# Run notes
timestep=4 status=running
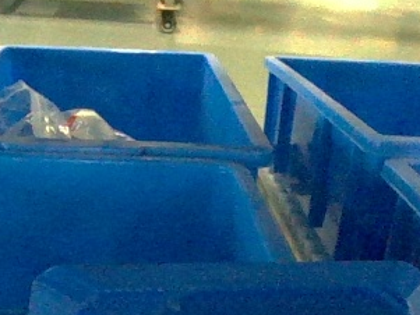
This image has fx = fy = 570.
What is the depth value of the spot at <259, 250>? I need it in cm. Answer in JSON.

{"estimate_cm": 37}

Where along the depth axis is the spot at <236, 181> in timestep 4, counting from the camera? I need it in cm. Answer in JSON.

{"estimate_cm": 45}

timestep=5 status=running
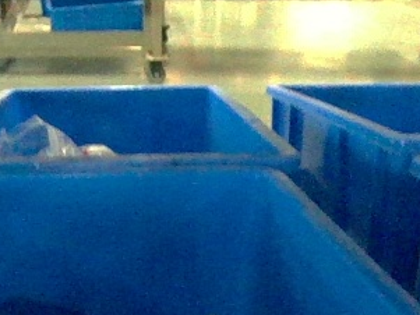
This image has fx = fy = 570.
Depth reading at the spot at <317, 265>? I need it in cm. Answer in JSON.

{"estimate_cm": 35}

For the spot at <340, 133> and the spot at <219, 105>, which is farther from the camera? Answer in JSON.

{"estimate": "spot at <219, 105>"}

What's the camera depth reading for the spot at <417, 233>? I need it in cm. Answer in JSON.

{"estimate_cm": 52}

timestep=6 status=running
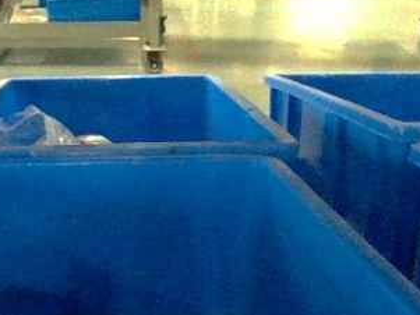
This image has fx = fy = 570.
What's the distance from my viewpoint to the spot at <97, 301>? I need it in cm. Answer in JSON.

{"estimate_cm": 48}

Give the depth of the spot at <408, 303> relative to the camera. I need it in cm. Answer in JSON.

{"estimate_cm": 25}

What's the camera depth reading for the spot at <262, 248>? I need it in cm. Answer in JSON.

{"estimate_cm": 46}

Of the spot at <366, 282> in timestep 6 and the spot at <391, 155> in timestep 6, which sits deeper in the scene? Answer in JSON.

{"estimate": "spot at <391, 155> in timestep 6"}

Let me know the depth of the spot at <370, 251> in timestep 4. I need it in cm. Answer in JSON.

{"estimate_cm": 54}

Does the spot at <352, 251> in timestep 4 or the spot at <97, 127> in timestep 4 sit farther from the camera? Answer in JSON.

{"estimate": "spot at <97, 127> in timestep 4"}

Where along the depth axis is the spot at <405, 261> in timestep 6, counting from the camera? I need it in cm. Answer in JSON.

{"estimate_cm": 53}

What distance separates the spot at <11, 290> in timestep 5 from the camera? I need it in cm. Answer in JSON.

{"estimate_cm": 47}

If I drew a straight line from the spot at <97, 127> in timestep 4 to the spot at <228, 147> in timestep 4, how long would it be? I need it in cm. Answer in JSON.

{"estimate_cm": 36}

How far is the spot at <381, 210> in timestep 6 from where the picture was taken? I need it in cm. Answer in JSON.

{"estimate_cm": 57}

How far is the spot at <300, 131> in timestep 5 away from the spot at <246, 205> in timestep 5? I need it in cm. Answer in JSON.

{"estimate_cm": 36}

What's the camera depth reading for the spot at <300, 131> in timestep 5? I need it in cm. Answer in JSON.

{"estimate_cm": 82}

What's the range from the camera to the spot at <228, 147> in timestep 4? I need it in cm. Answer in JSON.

{"estimate_cm": 50}

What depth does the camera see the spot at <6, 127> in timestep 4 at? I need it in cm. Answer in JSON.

{"estimate_cm": 67}

